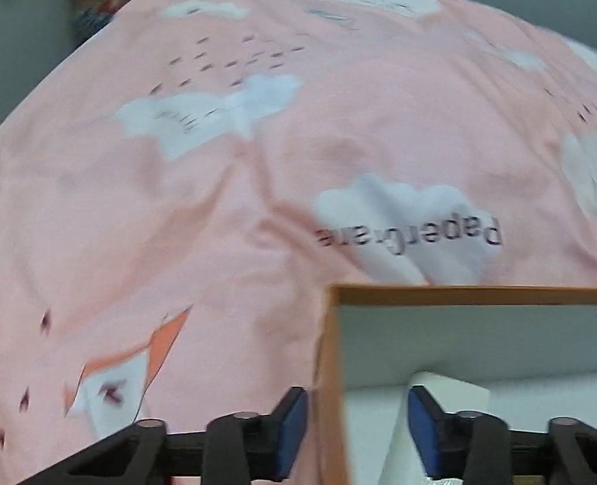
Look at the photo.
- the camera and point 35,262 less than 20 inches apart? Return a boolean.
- True
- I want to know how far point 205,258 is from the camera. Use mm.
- It's 313 millimeters away.
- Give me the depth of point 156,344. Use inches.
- Its depth is about 10.5 inches.
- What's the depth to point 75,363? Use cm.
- Roughly 25.6 centimeters from the viewpoint.
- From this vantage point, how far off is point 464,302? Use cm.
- Point 464,302 sits about 22.1 centimeters away.
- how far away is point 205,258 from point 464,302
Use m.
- That's roughly 0.183 meters.
